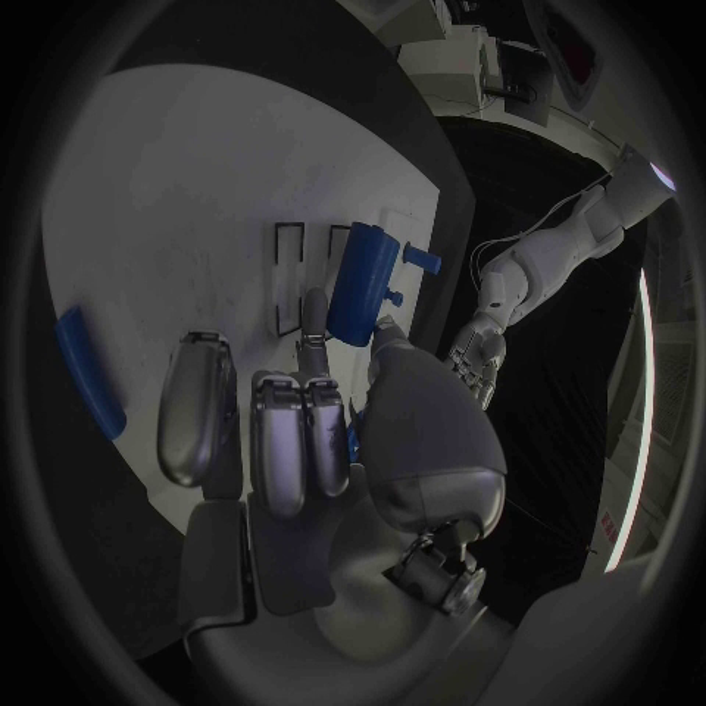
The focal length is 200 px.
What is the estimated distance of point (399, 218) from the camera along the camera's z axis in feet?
0.62

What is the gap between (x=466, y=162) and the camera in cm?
90.4

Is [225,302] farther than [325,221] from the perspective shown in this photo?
No

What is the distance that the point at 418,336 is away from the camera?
0.42 meters

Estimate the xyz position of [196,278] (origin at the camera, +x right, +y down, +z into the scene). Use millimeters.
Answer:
(-76, -29, 79)

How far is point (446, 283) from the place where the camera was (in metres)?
0.48

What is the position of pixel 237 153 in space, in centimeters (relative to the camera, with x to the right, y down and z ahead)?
(-5.4, -7.8, 6.9)

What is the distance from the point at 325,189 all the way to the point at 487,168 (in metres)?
1.41

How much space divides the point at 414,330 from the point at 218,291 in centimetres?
35.1

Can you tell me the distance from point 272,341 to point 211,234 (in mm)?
71

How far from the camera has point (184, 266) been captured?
72 millimetres

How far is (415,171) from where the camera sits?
0.19 metres

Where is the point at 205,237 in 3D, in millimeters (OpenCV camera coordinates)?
(-70, -45, 75)

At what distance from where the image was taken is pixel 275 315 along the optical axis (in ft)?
0.41

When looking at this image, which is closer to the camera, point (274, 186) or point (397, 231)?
point (274, 186)

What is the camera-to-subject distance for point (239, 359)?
0.12 meters

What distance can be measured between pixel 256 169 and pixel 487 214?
1.40 meters

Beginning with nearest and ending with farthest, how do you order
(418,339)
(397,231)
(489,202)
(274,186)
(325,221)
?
1. (274,186)
2. (325,221)
3. (397,231)
4. (418,339)
5. (489,202)

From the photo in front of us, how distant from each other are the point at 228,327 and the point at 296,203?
0.236 feet

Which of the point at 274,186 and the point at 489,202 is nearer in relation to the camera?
the point at 274,186

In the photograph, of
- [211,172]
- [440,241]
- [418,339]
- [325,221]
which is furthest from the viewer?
[418,339]

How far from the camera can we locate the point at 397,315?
27.8 centimetres

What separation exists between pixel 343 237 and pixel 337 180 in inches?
1.40
